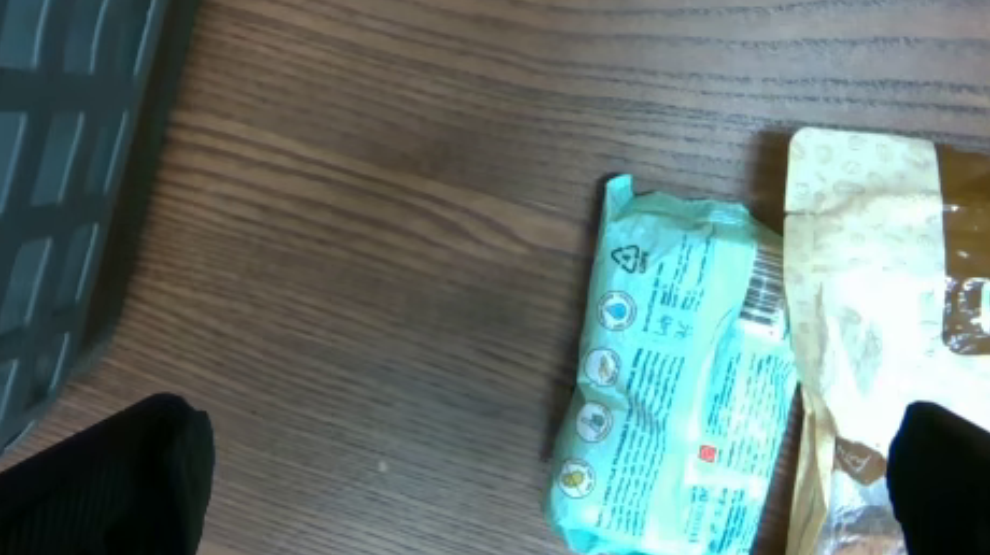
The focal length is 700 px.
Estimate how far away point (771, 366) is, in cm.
22.7
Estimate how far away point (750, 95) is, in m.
0.244
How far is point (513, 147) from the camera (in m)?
0.251
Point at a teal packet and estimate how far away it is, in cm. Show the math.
Location: (674, 427)
Endpoints: (580, 361), (789, 403)
Apparent span = √((789 - 580)² + (403 - 361)²) = 213 px
Real span ≈ 7.0 cm
Depth = focal length · real span / apparent span = 700 · 7.0 / 213 = 23.0 cm
